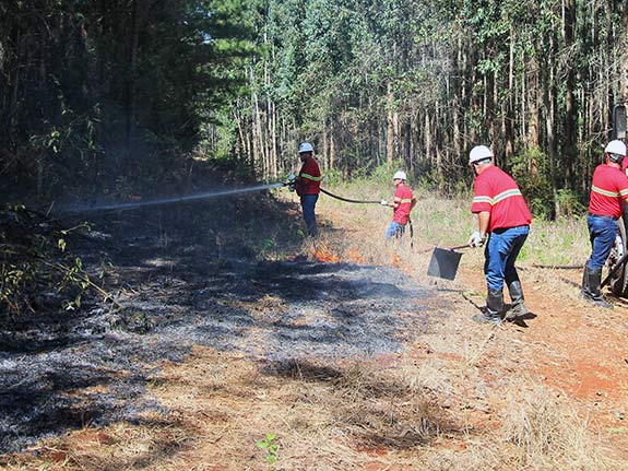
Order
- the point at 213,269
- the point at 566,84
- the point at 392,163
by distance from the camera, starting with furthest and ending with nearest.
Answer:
the point at 392,163
the point at 566,84
the point at 213,269

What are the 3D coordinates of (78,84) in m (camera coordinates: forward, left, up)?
(17.16, 4.65, 2.99)

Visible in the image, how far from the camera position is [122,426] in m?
5.21

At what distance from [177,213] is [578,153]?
13502 millimetres

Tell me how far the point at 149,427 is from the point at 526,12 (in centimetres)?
2450

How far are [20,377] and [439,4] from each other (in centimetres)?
3313

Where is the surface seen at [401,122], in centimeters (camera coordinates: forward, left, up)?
(5144, -537, 691)

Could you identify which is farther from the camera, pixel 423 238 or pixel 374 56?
pixel 374 56

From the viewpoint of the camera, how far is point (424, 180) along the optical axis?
3841 cm

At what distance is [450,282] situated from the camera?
449 inches

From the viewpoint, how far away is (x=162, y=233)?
571 inches

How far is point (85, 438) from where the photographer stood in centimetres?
500

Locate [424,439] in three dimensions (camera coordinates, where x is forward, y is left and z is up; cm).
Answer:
(540, -71, -132)

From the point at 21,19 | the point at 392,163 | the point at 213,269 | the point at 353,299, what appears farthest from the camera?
the point at 392,163

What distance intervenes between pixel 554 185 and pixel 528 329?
16192mm

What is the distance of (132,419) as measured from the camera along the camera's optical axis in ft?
17.5

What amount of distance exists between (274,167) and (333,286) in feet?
179

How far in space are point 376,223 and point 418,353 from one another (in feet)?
44.1

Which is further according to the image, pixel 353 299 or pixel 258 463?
pixel 353 299

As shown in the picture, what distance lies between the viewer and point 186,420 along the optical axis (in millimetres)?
5412

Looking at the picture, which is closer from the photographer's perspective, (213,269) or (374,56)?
(213,269)

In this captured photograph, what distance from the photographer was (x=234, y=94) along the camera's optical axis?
3085cm

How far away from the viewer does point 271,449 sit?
197 inches
